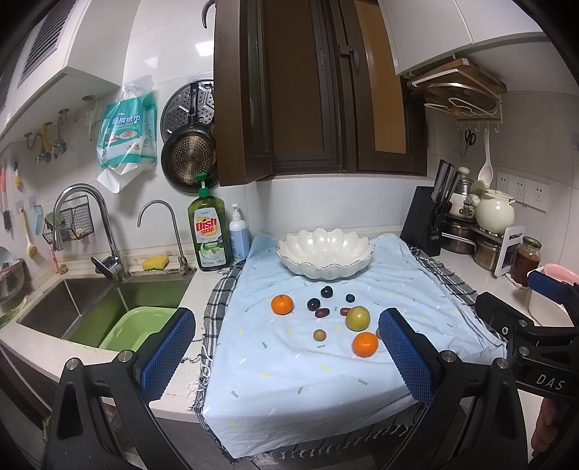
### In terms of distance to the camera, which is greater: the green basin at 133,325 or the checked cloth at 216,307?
green basin

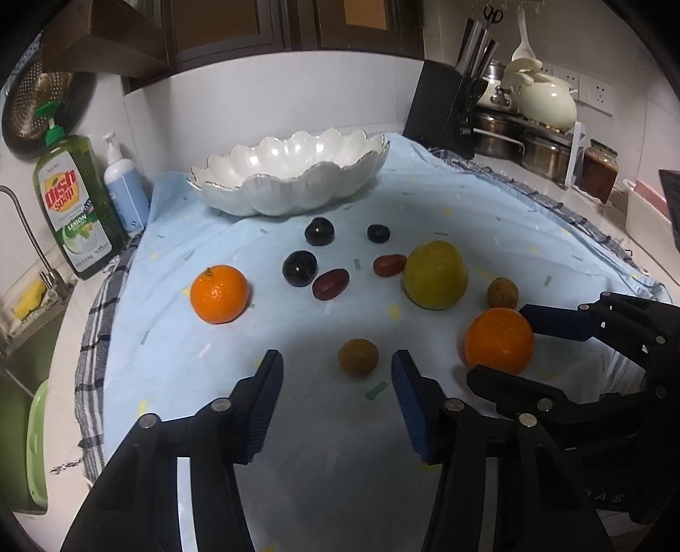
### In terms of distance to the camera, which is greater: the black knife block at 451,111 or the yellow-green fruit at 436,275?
black knife block

